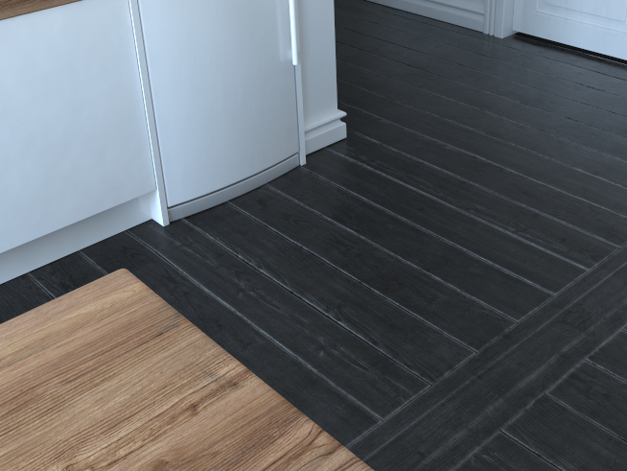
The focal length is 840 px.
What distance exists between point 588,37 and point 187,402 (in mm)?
3411

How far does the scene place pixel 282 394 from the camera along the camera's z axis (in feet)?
6.98

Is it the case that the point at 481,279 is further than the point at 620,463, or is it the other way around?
the point at 481,279

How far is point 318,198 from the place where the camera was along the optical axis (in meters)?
2.94

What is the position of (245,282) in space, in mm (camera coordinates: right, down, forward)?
(-201, 138, 2533)

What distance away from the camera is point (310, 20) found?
299 centimetres

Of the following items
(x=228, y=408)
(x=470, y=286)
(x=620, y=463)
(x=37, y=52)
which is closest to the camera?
(x=228, y=408)

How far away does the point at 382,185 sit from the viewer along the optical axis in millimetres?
2993

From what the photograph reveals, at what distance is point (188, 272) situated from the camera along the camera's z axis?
8.49ft

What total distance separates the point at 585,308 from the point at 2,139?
1.68 metres

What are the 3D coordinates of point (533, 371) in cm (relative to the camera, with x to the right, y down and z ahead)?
(55, 34, 214)

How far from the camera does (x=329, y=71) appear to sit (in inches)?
124

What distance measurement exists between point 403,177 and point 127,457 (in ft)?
7.01

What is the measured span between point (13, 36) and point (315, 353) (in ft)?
3.82

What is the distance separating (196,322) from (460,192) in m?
1.07

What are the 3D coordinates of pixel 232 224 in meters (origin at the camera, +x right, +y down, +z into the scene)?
(-0.27, -0.04, 2.81)

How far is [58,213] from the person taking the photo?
254cm

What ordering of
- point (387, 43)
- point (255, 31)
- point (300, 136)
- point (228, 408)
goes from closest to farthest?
point (228, 408)
point (255, 31)
point (300, 136)
point (387, 43)

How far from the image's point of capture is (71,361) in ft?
3.82

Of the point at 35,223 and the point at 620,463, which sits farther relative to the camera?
the point at 35,223

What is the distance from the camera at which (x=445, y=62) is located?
3980 mm

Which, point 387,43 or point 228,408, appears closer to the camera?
point 228,408

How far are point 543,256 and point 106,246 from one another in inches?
54.1
